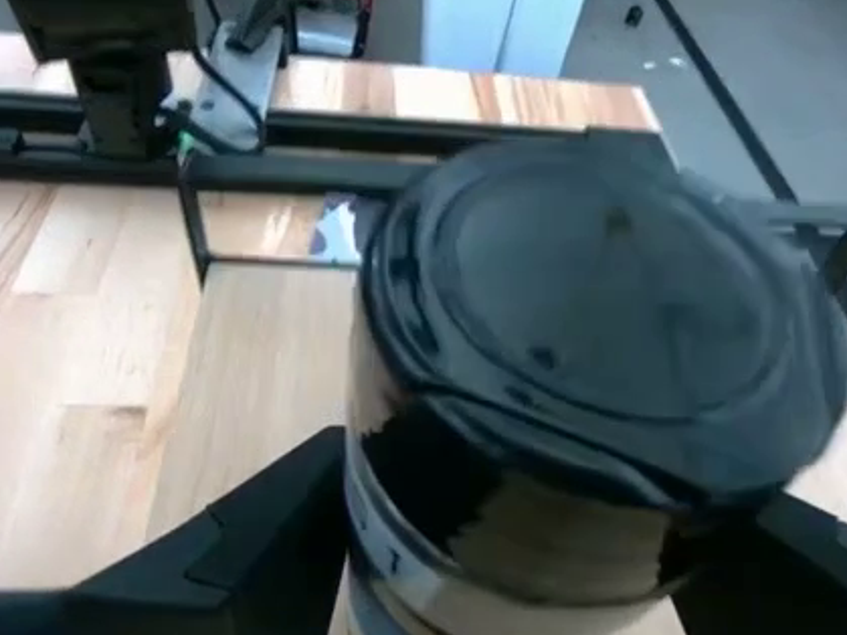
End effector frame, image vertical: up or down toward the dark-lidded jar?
up
